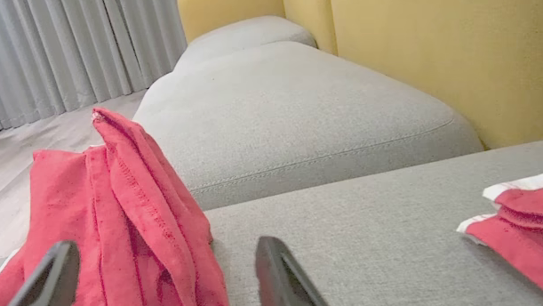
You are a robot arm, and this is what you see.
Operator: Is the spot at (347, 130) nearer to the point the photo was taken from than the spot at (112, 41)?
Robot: yes
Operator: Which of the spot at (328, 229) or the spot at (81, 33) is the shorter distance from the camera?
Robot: the spot at (328, 229)
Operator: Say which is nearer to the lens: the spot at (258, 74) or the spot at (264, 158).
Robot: the spot at (264, 158)
